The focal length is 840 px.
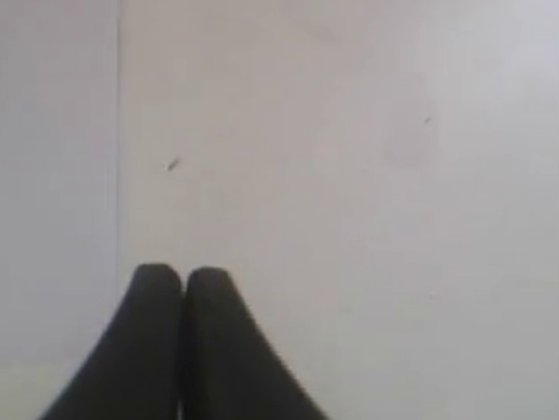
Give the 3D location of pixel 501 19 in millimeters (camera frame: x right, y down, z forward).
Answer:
(117, -102, 458)

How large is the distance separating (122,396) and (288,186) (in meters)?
0.34

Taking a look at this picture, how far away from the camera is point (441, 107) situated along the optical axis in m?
0.44

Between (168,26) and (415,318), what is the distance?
18.8 cm

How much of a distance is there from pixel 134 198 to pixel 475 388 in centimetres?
18.1

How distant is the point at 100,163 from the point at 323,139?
112 millimetres

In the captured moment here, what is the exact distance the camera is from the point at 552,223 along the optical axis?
43.6cm

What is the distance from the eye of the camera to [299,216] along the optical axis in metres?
0.41

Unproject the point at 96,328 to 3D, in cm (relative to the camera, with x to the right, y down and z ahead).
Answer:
(-8.3, 5.4, 38.4)

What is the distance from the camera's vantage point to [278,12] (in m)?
0.44

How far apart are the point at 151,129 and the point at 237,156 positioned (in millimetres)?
45

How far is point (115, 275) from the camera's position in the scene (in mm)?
391

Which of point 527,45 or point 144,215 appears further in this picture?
point 527,45

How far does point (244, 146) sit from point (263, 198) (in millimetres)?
28

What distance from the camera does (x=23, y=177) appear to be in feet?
1.30

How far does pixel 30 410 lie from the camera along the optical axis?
370mm

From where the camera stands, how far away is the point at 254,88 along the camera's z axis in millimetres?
426

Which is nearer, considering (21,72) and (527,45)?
(21,72)

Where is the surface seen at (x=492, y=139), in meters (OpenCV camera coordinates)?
(0.108, -0.036, 0.441)

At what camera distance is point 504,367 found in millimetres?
413
